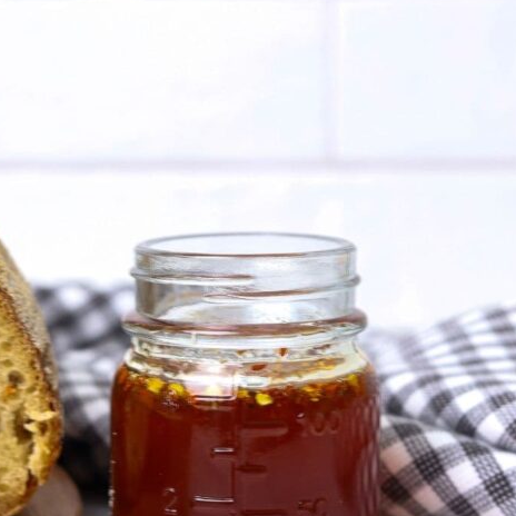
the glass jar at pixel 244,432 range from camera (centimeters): 42.9
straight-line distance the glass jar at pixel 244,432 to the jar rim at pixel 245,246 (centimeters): 5.7
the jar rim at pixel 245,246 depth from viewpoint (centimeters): 47.3
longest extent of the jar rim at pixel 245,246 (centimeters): 4.9
